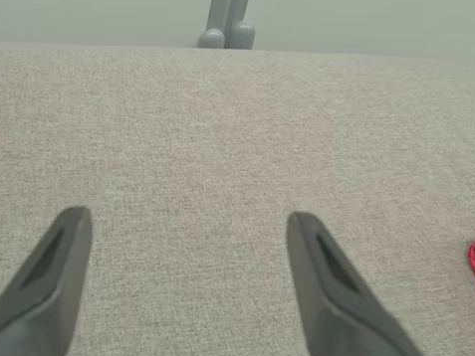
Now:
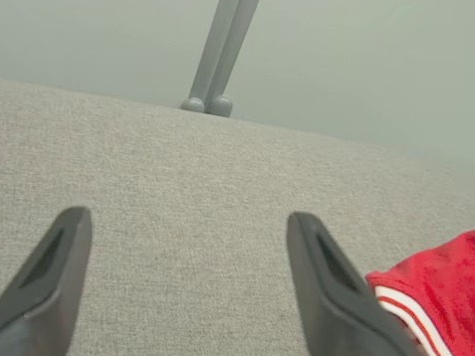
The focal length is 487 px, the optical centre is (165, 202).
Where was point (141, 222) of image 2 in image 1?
[183, 194]
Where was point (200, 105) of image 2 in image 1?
[220, 37]
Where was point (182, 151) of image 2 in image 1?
[215, 100]
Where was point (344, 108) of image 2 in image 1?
[377, 18]
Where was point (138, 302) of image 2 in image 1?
[195, 294]
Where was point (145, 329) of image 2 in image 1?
[207, 326]
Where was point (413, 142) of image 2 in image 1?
[456, 46]
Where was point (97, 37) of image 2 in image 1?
out of view
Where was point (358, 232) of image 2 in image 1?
[429, 170]
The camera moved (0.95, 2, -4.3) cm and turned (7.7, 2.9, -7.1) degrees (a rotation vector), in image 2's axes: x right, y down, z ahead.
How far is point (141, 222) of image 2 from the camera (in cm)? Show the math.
Match in image 1: (183, 194)
Lens distortion: small
Without the rotation = (183, 194) rotated by (-7.7, -2.9, 7.1) degrees = (155, 260)
Disparity in y = 260 - 222 = 38 px
Pixels from centre = 260 - 202 = 58 px
Depth = (focal length * move down - pixels from centre * move ahead) / disparity = (487 * 2 - 58 * (-4.3)) / 38 = (974 - (-249.4)) / 38 = 1223.4 / 38 = 32.2 cm
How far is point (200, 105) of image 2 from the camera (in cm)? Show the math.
Match in image 1: (220, 37)
Lens distortion: small
Without the rotation = (220, 37) rotated by (-7.7, -2.9, 7.1) degrees = (209, 114)
Disparity in x = 209 - 200 = 9 px, too small to triangulate
Depth: about 77.5 cm
